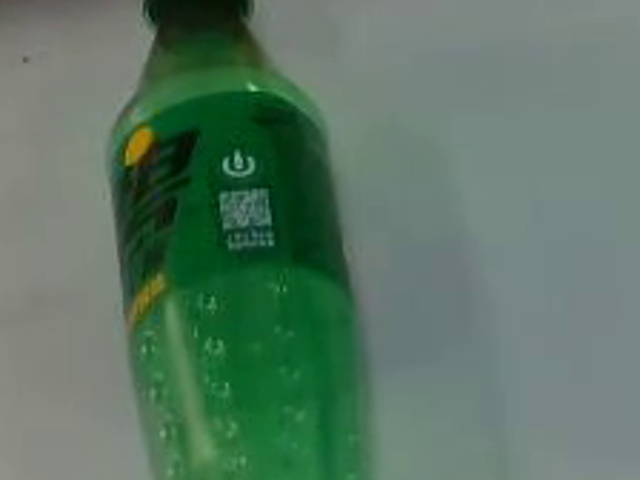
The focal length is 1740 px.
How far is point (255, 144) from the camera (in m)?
0.446
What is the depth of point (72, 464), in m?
0.460
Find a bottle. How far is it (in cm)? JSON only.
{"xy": [244, 338], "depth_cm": 41.0}
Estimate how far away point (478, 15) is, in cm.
55.9
